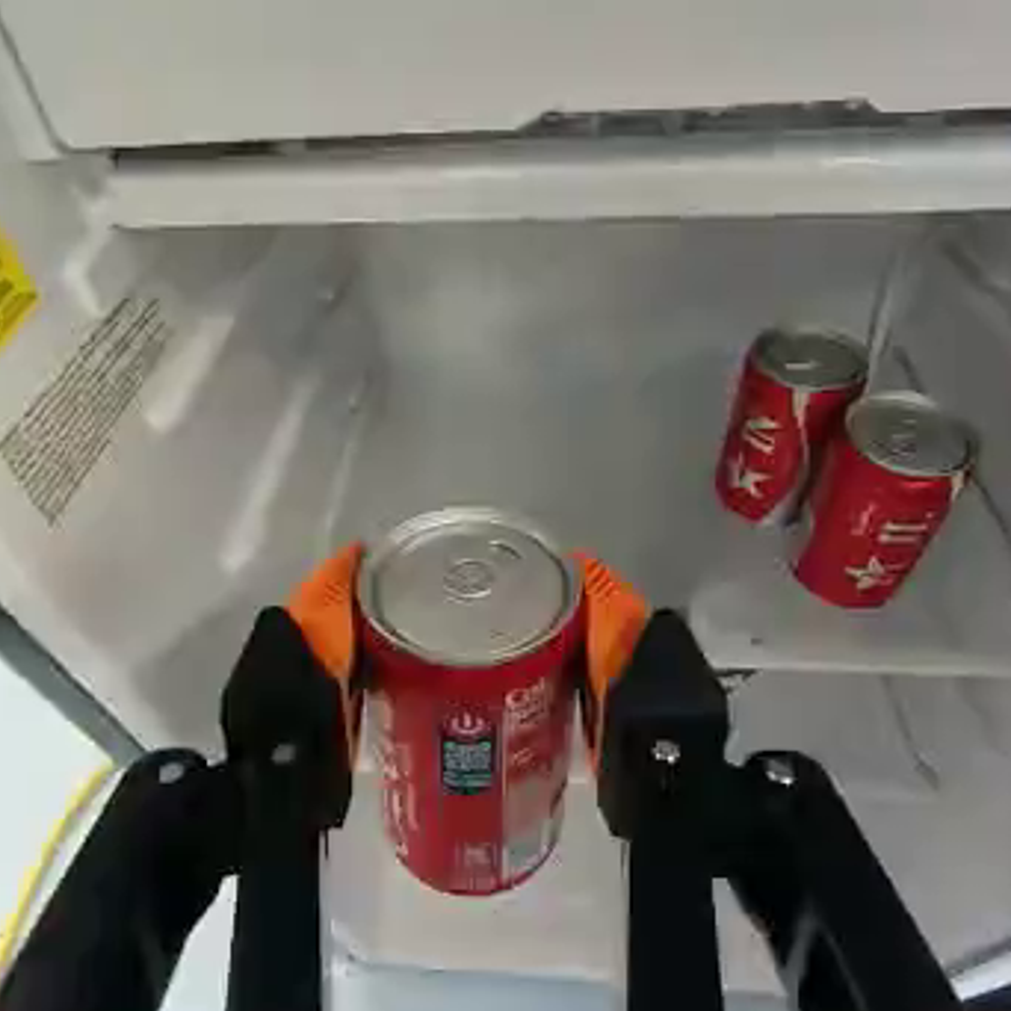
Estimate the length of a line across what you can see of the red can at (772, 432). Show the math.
True size ≈ 10.7 cm
Opposite edges: (733, 512), (823, 332)
Size in the image = sqrt((823 - 733)^2 + (512 - 332)^2) = 201 px
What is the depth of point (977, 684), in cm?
41.1
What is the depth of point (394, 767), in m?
0.189
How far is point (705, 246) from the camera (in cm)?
49.1
